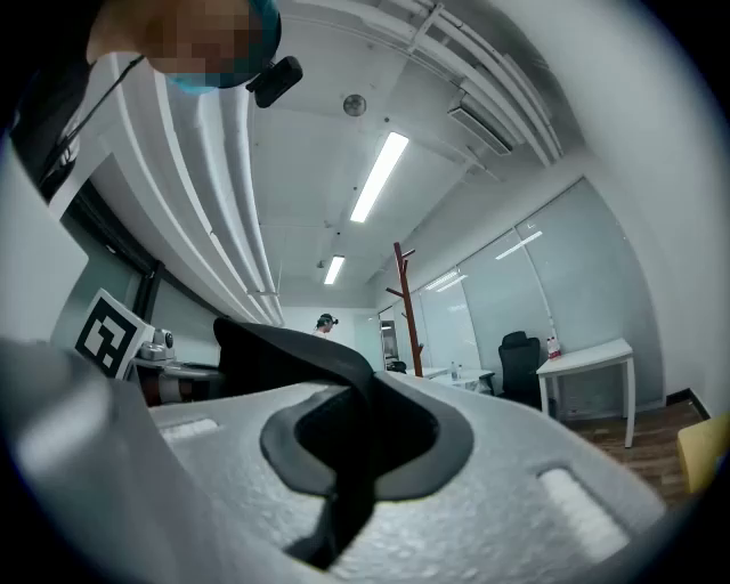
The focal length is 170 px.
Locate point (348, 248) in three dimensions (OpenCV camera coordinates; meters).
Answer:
(-0.423, -0.928, 3.805)

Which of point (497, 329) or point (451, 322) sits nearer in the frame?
point (497, 329)

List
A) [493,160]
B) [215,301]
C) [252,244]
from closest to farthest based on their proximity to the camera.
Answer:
[252,244], [215,301], [493,160]

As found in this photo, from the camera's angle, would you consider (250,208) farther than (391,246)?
No

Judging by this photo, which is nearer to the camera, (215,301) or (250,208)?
(250,208)

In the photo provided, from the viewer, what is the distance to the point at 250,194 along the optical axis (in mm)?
864

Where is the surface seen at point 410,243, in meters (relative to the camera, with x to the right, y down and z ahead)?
(1.040, -1.114, 4.055)

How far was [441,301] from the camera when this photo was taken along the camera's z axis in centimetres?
307.6

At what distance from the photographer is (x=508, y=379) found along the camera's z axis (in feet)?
5.14

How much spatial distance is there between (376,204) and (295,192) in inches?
51.87

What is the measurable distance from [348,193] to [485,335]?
2.96 metres

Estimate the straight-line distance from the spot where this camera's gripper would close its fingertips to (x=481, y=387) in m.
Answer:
2.21

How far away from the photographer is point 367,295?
5.65 m

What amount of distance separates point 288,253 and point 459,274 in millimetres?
3479

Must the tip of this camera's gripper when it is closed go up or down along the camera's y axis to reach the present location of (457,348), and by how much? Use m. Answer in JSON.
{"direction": "down", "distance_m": 0.944}

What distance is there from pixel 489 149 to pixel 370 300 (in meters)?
4.84

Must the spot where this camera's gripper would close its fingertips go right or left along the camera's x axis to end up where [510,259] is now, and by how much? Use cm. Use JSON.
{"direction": "right", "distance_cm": 193.3}

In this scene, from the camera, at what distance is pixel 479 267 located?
2378mm

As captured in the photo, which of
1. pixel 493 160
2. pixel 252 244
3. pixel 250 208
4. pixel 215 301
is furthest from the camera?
pixel 493 160

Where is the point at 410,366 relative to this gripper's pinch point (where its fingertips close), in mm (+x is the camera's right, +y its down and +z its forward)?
(1004, 1757, 3661)

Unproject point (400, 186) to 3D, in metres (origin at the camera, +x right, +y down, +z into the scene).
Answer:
(0.525, -1.607, 2.440)

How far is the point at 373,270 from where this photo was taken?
491.3cm

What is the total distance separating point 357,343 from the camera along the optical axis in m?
4.96

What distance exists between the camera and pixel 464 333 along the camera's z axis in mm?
2537

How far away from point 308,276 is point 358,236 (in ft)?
6.82

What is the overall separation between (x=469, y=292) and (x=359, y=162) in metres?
2.50

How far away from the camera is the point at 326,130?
1.53 meters
